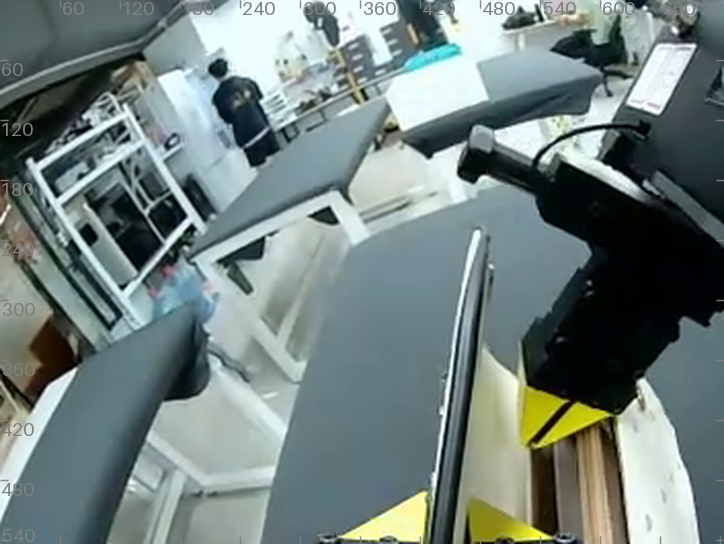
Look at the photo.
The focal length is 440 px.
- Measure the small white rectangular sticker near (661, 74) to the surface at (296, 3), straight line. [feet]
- About 21.0 feet.
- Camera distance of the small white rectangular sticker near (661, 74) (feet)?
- About 0.3 feet.
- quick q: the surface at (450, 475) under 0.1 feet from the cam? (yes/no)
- No.
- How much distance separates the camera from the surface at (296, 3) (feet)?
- About 17.0 feet.
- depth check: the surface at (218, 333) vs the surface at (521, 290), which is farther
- The surface at (218, 333).
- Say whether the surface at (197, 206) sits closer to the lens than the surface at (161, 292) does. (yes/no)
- No.
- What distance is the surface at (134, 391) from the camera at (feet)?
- About 2.9 feet.
